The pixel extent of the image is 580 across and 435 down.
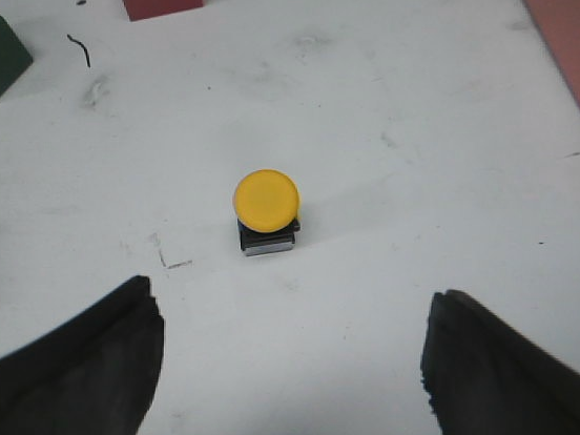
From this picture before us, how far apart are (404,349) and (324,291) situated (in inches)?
2.54

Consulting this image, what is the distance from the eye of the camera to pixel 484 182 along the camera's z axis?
1.258 feet

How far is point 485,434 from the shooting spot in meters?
0.090

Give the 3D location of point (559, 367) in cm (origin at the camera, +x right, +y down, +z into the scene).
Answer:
(4.2, 2.3, 8.1)

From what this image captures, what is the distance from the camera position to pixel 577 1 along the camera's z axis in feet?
1.209

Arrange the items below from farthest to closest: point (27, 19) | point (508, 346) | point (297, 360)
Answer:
1. point (27, 19)
2. point (297, 360)
3. point (508, 346)

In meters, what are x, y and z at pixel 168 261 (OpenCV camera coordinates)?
(-0.083, 0.030, 0.357)

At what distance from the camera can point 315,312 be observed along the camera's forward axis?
13.72 inches

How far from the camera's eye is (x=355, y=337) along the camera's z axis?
344mm

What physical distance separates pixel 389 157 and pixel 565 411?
328mm

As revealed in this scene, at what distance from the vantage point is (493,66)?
41.5cm

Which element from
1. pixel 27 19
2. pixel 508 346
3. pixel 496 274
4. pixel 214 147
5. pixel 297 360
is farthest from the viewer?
pixel 27 19

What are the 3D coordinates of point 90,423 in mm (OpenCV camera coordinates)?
(-32, 34, 87)

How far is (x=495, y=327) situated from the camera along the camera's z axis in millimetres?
93

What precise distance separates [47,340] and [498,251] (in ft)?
1.111

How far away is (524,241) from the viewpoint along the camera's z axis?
0.370m

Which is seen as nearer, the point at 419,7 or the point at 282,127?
the point at 282,127

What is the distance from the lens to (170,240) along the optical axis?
36.1 centimetres

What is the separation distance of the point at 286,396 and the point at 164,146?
0.643ft

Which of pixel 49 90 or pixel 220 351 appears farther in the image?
pixel 49 90

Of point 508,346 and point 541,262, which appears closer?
point 508,346

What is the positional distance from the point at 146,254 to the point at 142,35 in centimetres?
18.0

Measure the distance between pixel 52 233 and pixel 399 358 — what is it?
9.82 inches
